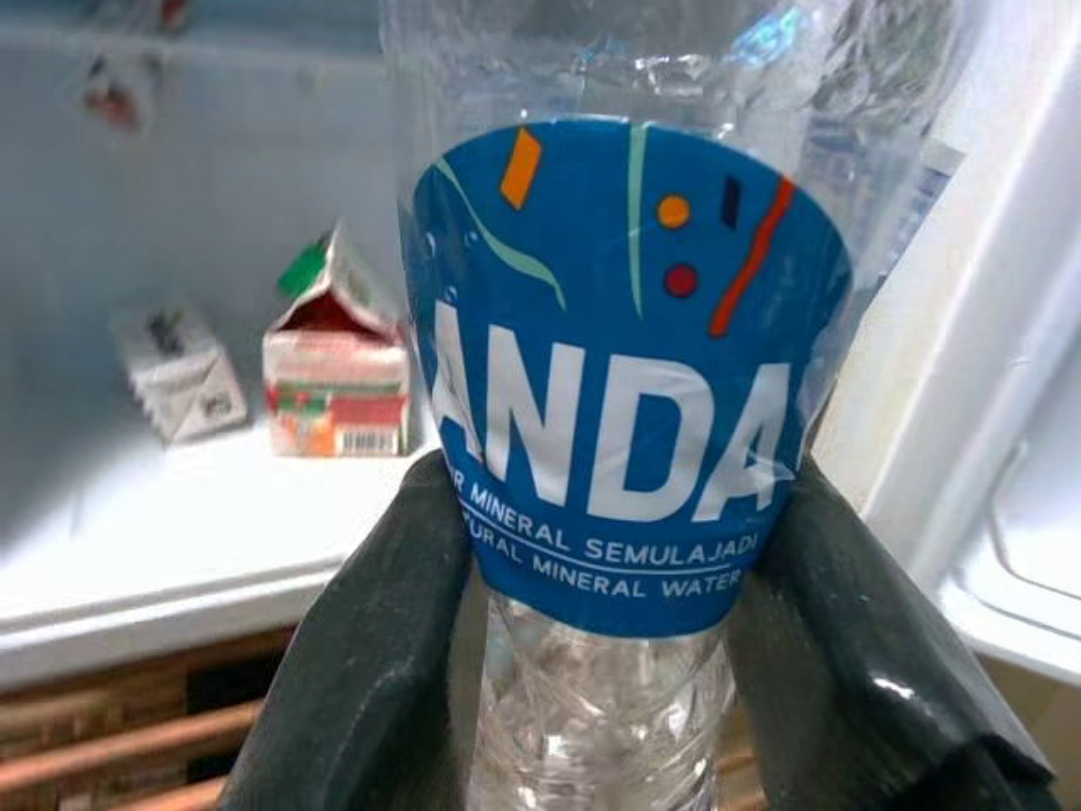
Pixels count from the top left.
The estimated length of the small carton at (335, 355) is five inches.
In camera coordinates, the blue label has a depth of two inches.
